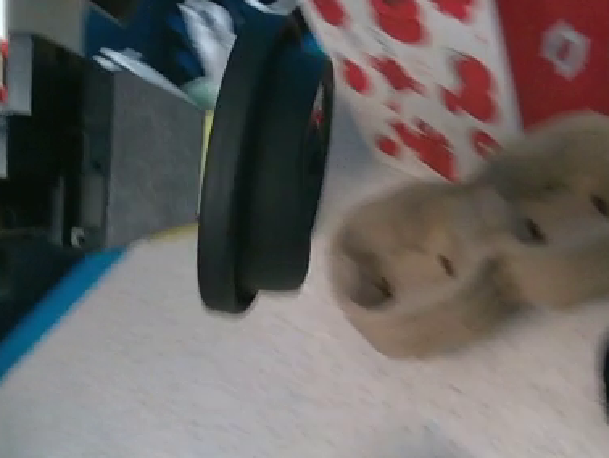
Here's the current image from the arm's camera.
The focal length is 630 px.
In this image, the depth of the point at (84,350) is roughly 0.676 meters.
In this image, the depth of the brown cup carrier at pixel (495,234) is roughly 0.403 meters.
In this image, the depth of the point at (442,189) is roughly 0.445 meters.
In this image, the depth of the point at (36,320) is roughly 0.768 meters.
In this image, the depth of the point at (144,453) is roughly 0.540 meters.
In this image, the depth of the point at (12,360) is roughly 0.737 meters.
